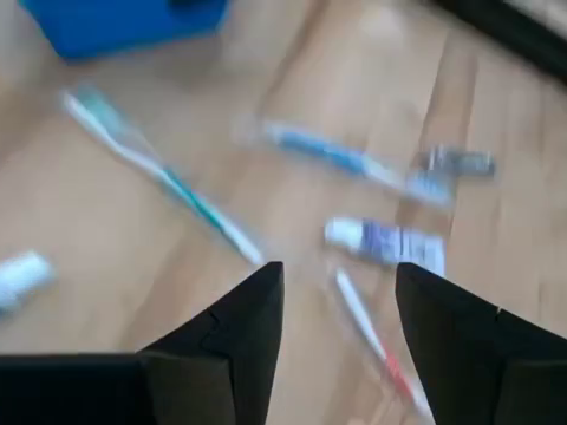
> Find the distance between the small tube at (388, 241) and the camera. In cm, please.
27.0 cm.
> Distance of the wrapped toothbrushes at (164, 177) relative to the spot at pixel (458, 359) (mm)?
220 mm.
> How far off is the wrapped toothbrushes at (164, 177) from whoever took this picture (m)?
0.253 m.
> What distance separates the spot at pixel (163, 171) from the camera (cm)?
25.5 cm.
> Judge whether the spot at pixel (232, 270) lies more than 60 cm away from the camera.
No.
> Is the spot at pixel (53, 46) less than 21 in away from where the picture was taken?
Yes.
